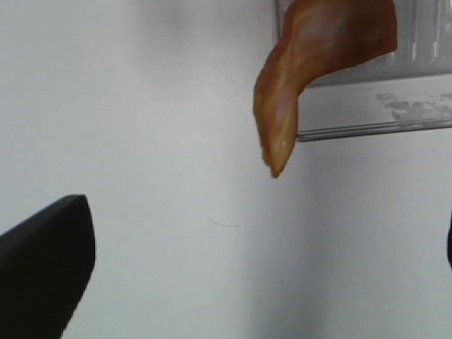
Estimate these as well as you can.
- Lining up with the orange-brown crust — what's the left/right and up/down move for the gripper (cm)?
- 3.6 cm to the right, 3.2 cm up
- how far is the orange-brown crust in front of gripper along the direction its pointing
Measure in cm.
- 11.8 cm
